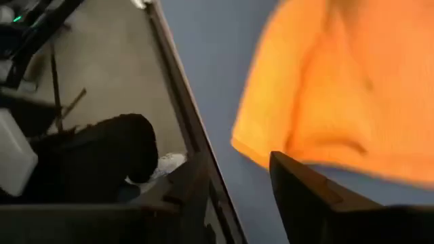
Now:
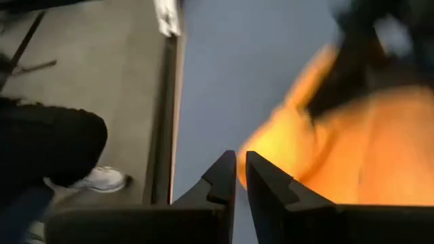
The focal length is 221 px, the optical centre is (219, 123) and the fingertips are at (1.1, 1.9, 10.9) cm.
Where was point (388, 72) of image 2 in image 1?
out of view
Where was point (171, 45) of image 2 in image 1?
[150, 15]
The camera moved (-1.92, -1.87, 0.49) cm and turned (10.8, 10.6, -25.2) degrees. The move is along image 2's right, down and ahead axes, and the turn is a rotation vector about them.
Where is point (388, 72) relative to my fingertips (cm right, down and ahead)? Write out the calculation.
In image 1: out of view, so can't triangulate
Depth ≈ 13.9 cm
Right of the camera ≈ 10.8 cm
Down from the camera ≈ -3.2 cm
Offset = (right, down, depth) − fingertips = (10.8, -3.2, 13.9) − (1.1, 1.9, 10.9) = (9.7, -5.1, 3.0) cm
Is that point where the fingertips would close? no
